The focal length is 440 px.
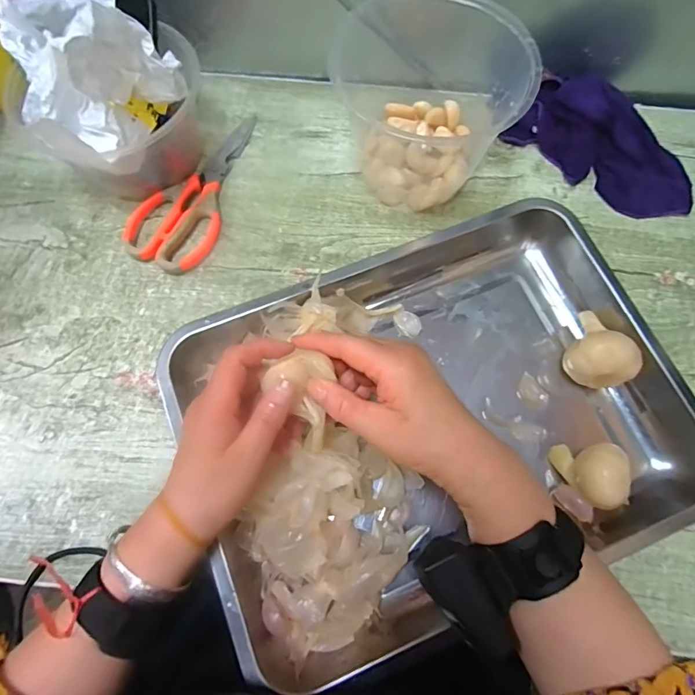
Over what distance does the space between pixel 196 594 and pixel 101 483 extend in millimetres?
134

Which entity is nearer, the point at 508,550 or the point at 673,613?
the point at 508,550

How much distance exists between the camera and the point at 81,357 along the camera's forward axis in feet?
1.345

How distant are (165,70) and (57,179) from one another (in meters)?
0.207

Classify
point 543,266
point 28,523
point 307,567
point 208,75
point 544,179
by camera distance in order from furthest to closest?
point 208,75 → point 544,179 → point 543,266 → point 28,523 → point 307,567

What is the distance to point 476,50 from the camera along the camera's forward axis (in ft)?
1.672

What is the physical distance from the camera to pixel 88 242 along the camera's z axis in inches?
17.67

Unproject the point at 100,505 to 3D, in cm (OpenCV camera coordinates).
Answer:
(-20.5, 13.1, 36.8)

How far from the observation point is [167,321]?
42.2 cm

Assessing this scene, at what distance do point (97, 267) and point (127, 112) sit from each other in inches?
5.83

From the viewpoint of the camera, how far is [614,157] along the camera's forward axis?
45.8 cm

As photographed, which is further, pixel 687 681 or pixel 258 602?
pixel 258 602

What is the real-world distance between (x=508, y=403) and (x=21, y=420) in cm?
43.1

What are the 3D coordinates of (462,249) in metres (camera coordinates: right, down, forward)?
(0.111, -0.095, 0.427)

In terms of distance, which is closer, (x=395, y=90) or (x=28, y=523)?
(x=28, y=523)

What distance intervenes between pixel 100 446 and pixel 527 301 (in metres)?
0.413

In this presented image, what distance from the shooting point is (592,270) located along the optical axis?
40.4 centimetres

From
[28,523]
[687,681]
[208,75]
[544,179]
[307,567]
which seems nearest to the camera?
[687,681]

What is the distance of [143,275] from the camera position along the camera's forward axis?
437 millimetres

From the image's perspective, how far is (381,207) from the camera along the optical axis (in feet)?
1.523

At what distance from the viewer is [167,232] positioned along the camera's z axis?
0.435 m

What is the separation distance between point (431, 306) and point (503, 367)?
87mm

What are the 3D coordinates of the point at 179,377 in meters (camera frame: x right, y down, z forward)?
(-0.139, 0.025, 0.366)
